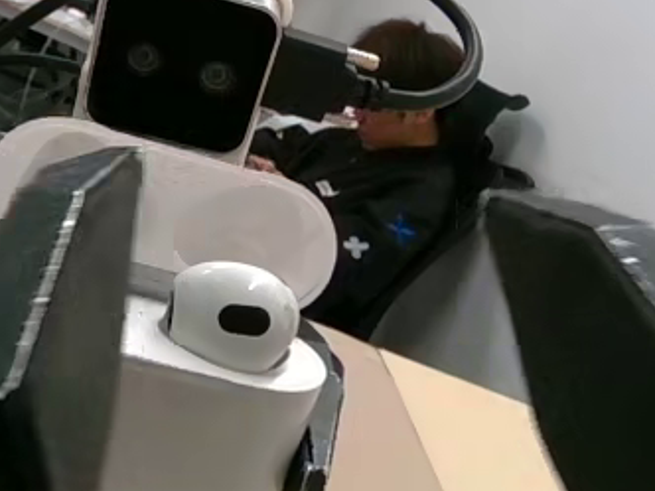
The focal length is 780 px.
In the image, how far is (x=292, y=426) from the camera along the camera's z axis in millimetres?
121

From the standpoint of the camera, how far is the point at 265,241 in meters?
0.16

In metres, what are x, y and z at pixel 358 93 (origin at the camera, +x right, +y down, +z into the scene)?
(0.008, -0.039, 0.197)

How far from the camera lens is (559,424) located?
0.09 metres

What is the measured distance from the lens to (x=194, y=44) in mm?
175

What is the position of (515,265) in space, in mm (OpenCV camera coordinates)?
(23, 2, 100)

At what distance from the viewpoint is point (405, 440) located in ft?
2.11

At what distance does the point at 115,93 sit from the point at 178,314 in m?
0.09

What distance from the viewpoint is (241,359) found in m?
0.11

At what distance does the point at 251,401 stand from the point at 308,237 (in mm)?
58

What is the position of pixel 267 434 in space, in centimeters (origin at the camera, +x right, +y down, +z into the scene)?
(-0.9, 2.7, 11.7)

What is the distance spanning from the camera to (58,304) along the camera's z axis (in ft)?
0.22

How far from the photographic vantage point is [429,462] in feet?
2.07

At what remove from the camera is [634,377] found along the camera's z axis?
75 millimetres

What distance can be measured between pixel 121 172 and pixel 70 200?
22 millimetres

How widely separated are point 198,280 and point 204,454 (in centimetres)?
2.5
